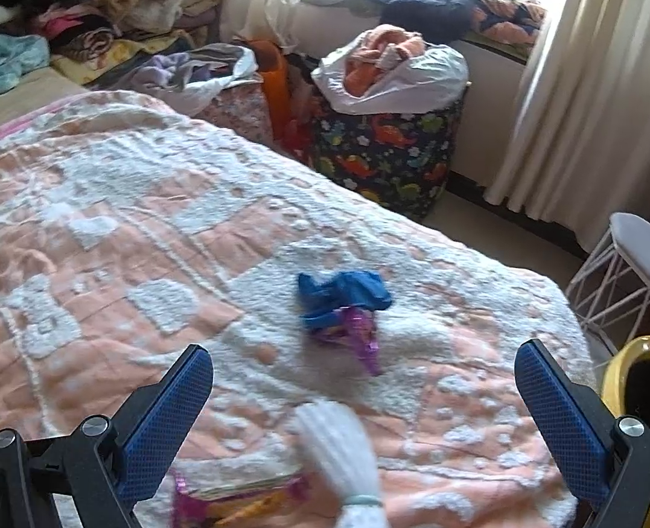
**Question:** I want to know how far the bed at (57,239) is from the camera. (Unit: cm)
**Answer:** About 28.7 cm.

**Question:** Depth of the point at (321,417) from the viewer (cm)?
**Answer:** I'd estimate 19.5 cm.

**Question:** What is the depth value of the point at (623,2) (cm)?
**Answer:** About 66.1 cm from the camera.

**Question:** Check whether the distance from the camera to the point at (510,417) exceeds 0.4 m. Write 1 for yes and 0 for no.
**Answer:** 0

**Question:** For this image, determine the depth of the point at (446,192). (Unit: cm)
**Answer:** 146.8 cm, roughly.

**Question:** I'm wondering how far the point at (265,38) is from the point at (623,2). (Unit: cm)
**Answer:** Looks like 143.7 cm.

